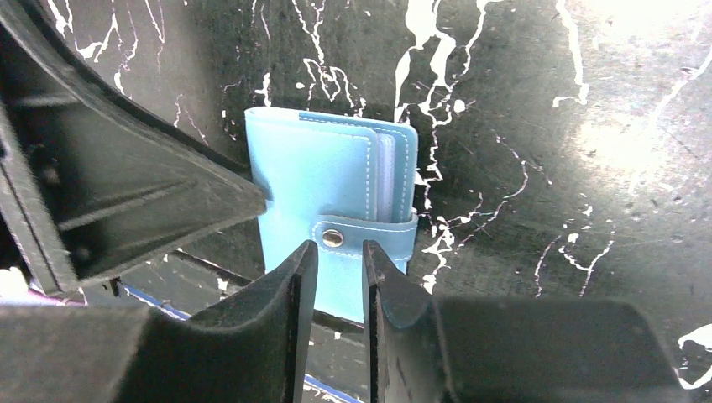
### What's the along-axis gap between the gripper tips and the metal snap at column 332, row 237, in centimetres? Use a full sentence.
Along the tool axis, the metal snap at column 332, row 237 sits beyond the tool tip by 1.5cm.

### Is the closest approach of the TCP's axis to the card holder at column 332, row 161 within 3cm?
yes

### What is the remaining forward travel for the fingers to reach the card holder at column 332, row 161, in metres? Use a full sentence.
The card holder at column 332, row 161 lies ahead of the gripper tips, along the gripper axis, by 0.032m.

